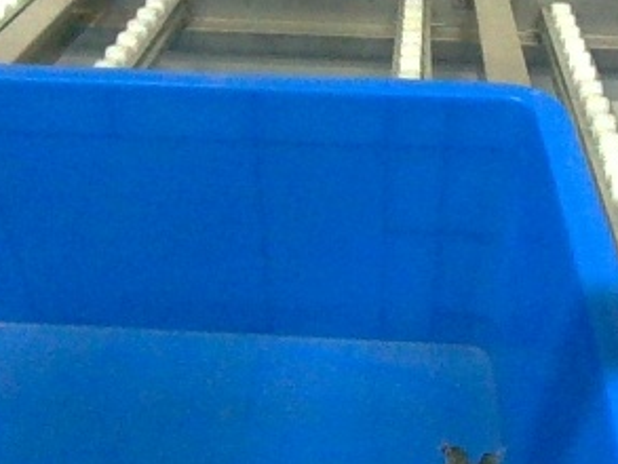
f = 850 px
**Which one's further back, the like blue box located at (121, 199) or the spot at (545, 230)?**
The like blue box located at (121, 199), I'd say.

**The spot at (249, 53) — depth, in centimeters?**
Depth: 104.6 centimeters.

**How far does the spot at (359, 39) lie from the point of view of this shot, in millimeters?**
It's about 1022 millimeters away.

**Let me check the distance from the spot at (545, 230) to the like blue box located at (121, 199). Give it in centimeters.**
I'd say 21.9 centimeters.

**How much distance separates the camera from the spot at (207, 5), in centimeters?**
Its depth is about 105.2 centimeters.

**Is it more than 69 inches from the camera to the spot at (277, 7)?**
No.

